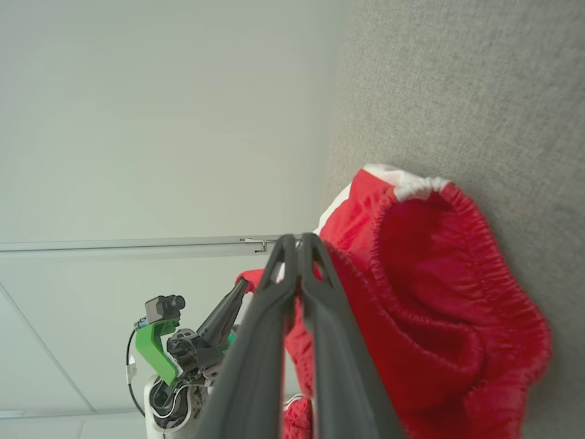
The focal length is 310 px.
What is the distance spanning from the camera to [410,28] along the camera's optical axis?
7.18 inches

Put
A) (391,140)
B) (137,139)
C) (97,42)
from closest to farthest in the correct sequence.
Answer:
(391,140) < (97,42) < (137,139)

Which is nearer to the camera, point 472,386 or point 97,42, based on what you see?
point 472,386

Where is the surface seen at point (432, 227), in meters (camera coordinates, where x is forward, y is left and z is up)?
(0.151, -0.068, -0.004)

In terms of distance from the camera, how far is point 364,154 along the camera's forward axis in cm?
26.4

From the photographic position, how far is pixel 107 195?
2.277 feet

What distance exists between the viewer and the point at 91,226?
0.731 m

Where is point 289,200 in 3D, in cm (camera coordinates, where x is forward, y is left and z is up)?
(77.4, 0.7, 4.9)

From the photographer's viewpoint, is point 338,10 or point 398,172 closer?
point 398,172

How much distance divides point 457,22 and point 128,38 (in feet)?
1.918

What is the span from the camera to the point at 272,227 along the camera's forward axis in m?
0.815

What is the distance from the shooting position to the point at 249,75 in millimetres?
598

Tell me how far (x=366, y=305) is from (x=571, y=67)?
104 mm

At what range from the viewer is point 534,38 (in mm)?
104

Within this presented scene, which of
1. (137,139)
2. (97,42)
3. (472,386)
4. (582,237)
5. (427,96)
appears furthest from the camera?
(137,139)

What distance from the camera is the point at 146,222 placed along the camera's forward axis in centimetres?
74.8

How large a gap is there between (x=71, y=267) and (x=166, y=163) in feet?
1.294

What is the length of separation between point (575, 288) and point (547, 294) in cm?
1.1

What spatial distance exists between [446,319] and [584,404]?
5.2 cm

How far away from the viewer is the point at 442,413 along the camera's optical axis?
4.85 inches

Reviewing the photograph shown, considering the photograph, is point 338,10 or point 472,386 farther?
point 338,10

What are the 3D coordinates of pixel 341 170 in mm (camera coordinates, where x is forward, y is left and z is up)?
(338, -54, 53)

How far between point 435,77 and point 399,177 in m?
0.054
